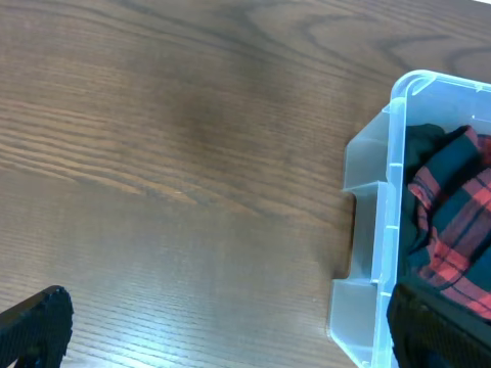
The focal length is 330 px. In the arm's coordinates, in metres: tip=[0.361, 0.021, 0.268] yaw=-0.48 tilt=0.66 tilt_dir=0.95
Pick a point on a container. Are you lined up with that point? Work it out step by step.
Container: at (448, 101)
Where the gripper would land, going straight down: (193, 264)
Offset right in the image ≈ 0.227 m
Offset up in the image ≈ 0.151 m
Image right, in the arm's axes = (cos(yaw), sin(yaw)) = (cos(-0.48), sin(-0.48)) = (0.887, -0.462)
Image up, in the arm's axes = (-sin(yaw), cos(yaw)) = (0.462, 0.887)
Move = offset right × image right + offset up × image up = 0.227 × (0.887, -0.462) + 0.151 × (0.462, 0.887) = (0.271, 0.029) m
Target = tip + move = (0.361, 0.021) + (0.271, 0.029) = (0.632, 0.050) m
Distance to move = √(0.271² + 0.029²) = 0.273 m
Lined up (within 0.02 m)? 0.273 ≥ 0.02, so no
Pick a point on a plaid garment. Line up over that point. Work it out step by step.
Plaid garment: at (478, 256)
Where the gripper would land, going straight down: (193, 264)
Offset right in the image ≈ 0.248 m
Offset up in the image ≈ 0.012 m
Image right, in the arm's axes = (cos(yaw), sin(yaw)) = (cos(-0.48), sin(-0.48)) = (0.887, -0.462)
Image up, in the arm's axes = (-sin(yaw), cos(yaw)) = (0.462, 0.887)
Move = offset right × image right + offset up × image up = 0.248 × (0.887, -0.462) + 0.012 × (0.462, 0.887) = (0.226, -0.104) m
Target = tip + move = (0.361, 0.021) + (0.226, -0.104) = (0.587, -0.083) m
Distance to move = √(0.226² + (-0.104)²) = 0.249 m
Lined up before the move (within 0.02 m)? 0.249 ≥ 0.02, so no
